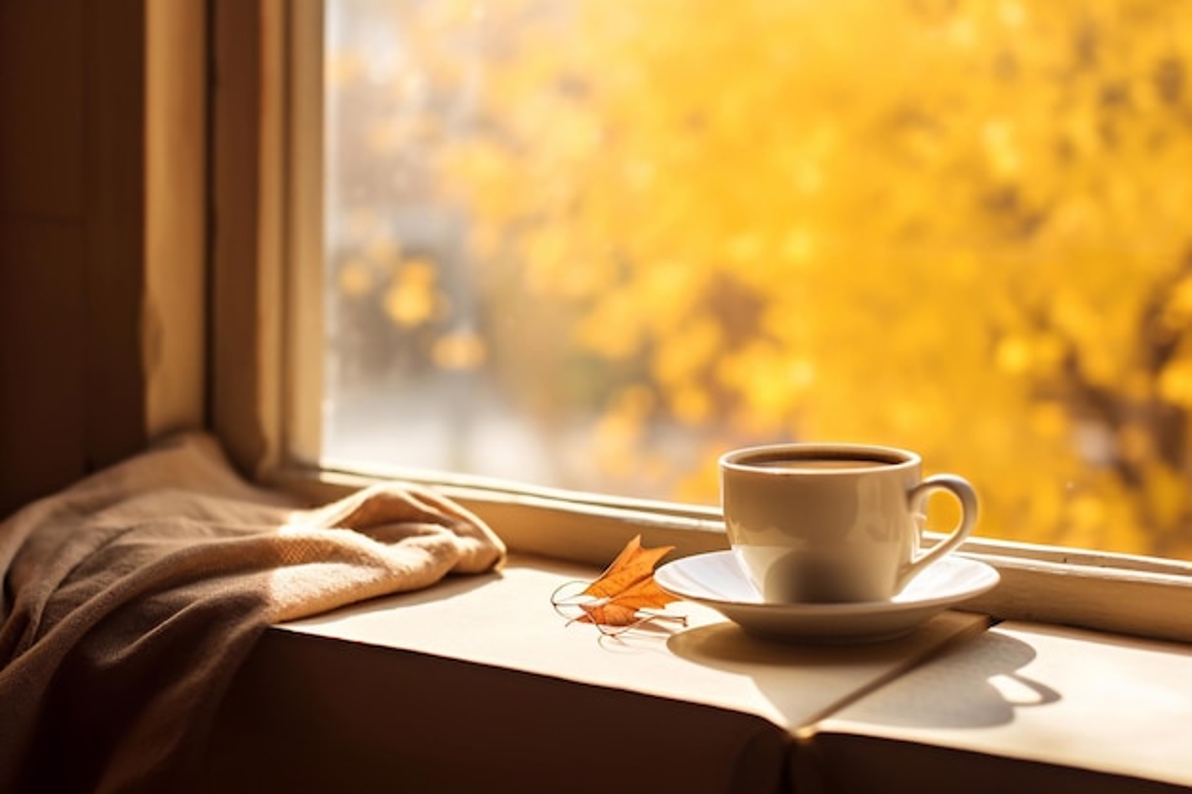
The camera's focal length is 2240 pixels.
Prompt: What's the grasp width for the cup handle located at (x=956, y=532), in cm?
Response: approx. 3 cm

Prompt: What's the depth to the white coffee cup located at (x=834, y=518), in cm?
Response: approx. 95 cm

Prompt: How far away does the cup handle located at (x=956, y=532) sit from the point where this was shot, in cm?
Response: approx. 97 cm

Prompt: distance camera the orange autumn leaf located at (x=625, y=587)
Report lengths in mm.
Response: approx. 1053 mm

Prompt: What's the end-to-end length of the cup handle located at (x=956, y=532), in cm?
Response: approx. 5 cm

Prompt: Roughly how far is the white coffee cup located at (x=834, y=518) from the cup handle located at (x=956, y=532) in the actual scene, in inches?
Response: approx. 2 in

